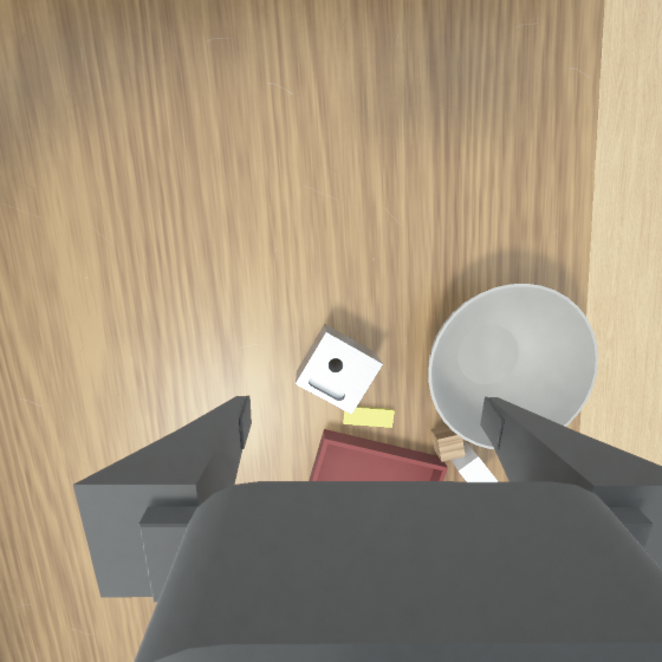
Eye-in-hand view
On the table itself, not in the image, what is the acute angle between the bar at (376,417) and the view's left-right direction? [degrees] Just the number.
6
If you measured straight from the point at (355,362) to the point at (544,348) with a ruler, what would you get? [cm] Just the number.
23
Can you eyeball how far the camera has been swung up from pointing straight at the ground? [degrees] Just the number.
12
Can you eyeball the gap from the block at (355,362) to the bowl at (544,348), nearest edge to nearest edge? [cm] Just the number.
5
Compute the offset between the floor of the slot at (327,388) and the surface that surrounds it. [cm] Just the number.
1
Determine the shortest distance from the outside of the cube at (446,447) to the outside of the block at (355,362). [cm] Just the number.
11
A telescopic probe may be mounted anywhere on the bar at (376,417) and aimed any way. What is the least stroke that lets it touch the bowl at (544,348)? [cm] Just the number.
6
